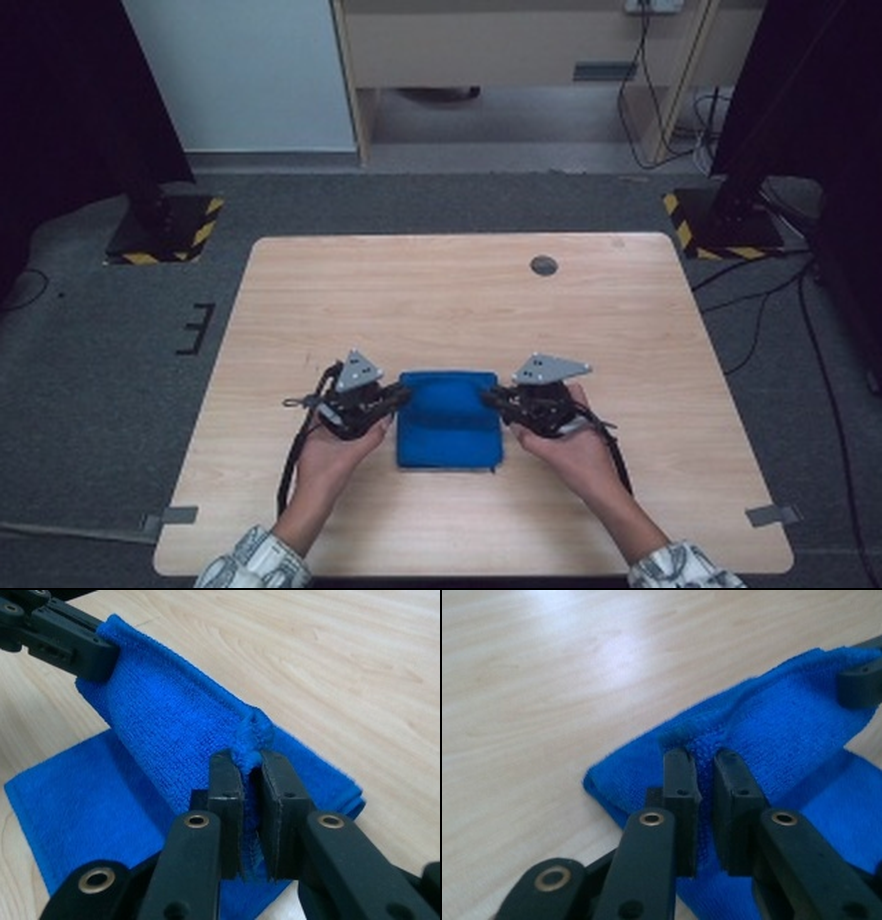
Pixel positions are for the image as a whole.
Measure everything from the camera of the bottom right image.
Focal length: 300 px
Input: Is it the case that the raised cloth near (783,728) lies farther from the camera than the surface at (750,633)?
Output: no
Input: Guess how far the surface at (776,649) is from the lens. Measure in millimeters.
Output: 287 millimeters
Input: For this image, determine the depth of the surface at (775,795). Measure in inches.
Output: 4.4 inches
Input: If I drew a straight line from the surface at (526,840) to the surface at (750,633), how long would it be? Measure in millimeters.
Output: 274 millimeters
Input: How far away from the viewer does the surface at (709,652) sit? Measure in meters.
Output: 0.274 meters
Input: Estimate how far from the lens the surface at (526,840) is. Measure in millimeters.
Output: 157 millimeters
